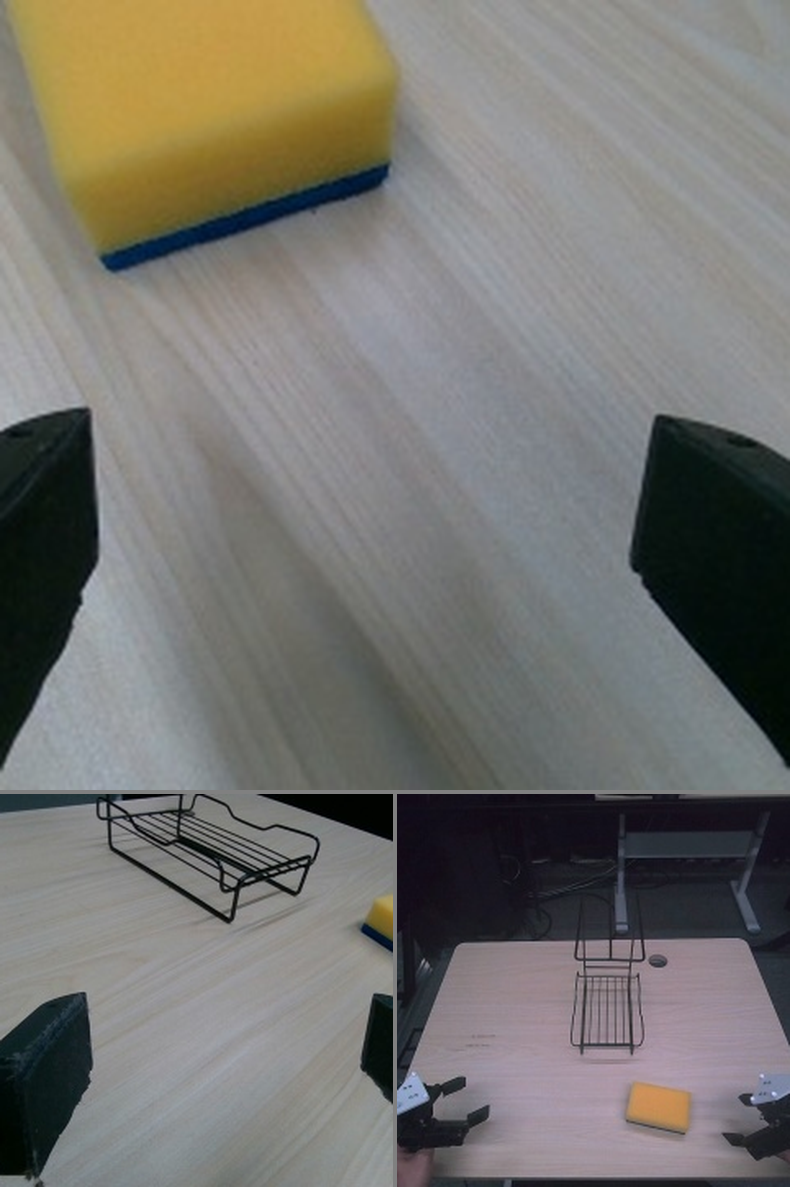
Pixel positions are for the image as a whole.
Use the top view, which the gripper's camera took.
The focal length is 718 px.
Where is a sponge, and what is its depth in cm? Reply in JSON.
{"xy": [205, 113], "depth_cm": 13.6}
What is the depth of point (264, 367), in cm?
15.4
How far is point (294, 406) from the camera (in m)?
0.151
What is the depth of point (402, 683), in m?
0.132
